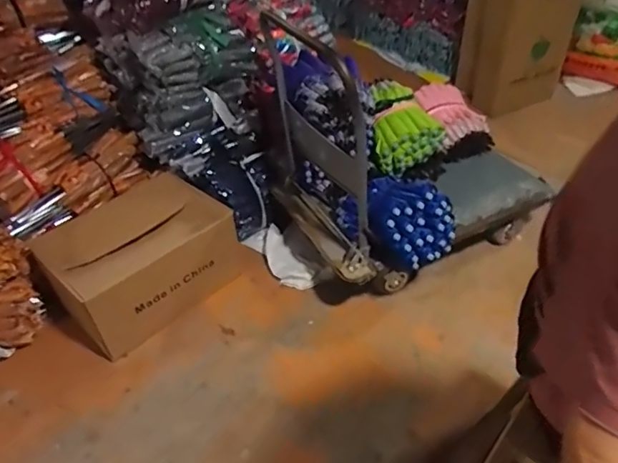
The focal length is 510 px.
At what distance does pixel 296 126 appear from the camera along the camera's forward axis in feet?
5.747

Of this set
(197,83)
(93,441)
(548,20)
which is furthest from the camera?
(548,20)

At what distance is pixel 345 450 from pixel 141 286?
0.763m

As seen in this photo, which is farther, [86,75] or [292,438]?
[86,75]

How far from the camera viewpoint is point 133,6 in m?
1.615

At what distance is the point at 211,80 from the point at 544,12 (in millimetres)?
1512

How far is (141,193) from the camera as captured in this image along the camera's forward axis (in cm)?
189.7

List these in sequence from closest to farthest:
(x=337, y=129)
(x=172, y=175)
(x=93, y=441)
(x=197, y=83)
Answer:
1. (x=93, y=441)
2. (x=337, y=129)
3. (x=197, y=83)
4. (x=172, y=175)

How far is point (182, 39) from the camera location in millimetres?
1745

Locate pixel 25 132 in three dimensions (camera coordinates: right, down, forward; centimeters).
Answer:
(-98.9, -34.5, 177.2)

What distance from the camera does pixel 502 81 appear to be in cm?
249.8

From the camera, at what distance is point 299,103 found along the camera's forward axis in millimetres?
1557

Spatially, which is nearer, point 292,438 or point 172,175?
point 292,438

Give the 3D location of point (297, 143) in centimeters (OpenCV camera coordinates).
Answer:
(-4.2, -30.9, 179.4)

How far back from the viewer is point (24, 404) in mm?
1542

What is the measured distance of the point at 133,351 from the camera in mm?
1608

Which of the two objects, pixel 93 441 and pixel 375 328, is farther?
pixel 375 328

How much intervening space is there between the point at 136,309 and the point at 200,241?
28.6 cm

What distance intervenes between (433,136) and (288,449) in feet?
3.565

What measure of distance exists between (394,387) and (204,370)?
0.577m

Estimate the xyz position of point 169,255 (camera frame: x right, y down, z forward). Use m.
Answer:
(-0.433, 0.074, 1.574)

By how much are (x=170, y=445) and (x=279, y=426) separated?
29.6cm

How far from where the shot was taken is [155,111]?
6.001 feet
